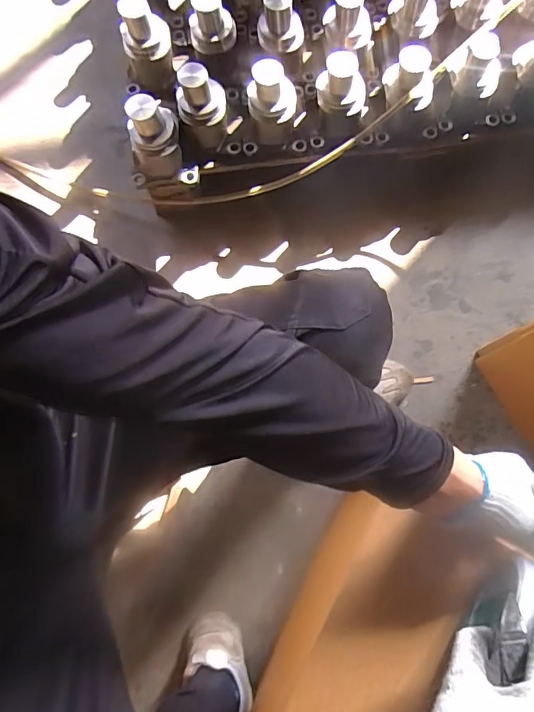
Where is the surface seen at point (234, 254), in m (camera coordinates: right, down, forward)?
(-0.064, -0.213, 1.015)

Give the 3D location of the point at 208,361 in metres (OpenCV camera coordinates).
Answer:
(-0.033, 0.002, 0.291)

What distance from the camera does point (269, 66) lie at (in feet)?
2.401

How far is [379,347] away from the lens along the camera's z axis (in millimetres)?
414

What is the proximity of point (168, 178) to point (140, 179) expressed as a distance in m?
0.053

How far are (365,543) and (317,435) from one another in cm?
25.2

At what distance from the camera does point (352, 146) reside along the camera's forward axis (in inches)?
31.35

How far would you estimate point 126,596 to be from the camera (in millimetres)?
856

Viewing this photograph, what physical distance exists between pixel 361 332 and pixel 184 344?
6.88 inches

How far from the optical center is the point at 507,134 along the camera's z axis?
80.2 cm

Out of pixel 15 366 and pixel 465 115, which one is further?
pixel 465 115

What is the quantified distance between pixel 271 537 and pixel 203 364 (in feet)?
2.153

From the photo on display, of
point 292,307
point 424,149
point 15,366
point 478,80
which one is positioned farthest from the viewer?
point 424,149

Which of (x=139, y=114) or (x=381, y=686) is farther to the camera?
(x=139, y=114)

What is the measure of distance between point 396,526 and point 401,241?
1.914ft

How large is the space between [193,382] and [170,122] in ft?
2.105

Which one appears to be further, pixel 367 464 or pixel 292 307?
pixel 292 307

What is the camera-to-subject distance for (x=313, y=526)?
864mm

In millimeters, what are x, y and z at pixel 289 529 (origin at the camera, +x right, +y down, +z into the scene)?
(43, 288, 872)

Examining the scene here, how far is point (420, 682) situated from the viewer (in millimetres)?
484

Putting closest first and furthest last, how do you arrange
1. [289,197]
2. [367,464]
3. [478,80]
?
[367,464] → [478,80] → [289,197]

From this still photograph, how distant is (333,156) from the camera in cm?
81.0

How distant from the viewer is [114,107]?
1.084 metres
